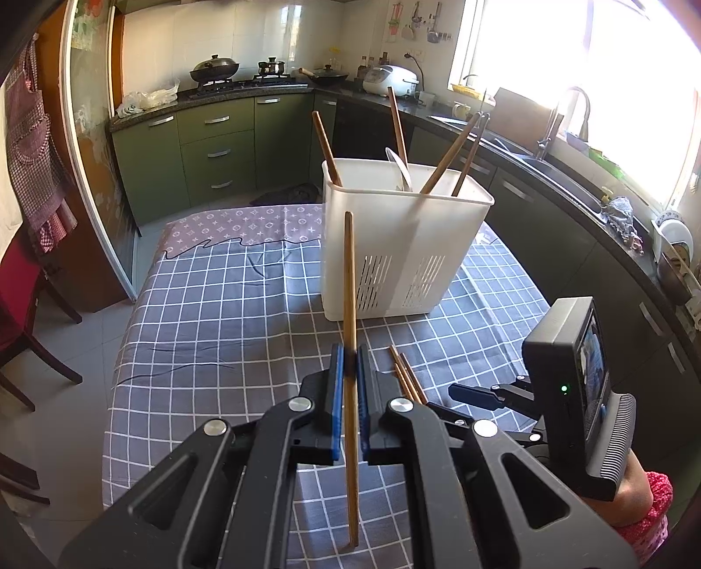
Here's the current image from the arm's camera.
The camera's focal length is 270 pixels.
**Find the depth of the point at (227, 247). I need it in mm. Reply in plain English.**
The range from the camera to the point at (227, 247) is 353mm.

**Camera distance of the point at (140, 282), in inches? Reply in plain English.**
The camera sees the point at (140, 282) at a depth of 44.9in.

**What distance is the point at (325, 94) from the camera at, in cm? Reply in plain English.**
The point at (325, 94) lies at roughly 131.0cm from the camera.

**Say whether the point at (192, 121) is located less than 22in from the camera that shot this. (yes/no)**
No

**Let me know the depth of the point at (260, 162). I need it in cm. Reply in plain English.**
Measured from the camera, the point at (260, 162) is 157.2cm away.

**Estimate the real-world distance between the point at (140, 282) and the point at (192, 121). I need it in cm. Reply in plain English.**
The 3D distance between the point at (140, 282) and the point at (192, 121) comes to 94.0cm.

